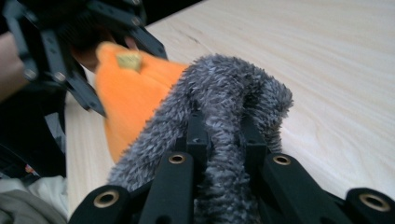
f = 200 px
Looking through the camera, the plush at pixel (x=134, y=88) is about 13 cm away.
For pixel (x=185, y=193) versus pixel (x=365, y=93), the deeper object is pixel (x=365, y=93).
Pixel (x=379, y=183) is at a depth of 15 cm.
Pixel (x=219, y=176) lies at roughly 7 cm from the camera.
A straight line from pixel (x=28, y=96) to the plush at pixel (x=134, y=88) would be 31 cm long.
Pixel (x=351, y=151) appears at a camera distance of 17 cm.
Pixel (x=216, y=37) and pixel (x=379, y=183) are 32 cm apart.
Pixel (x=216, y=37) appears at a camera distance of 38 cm.
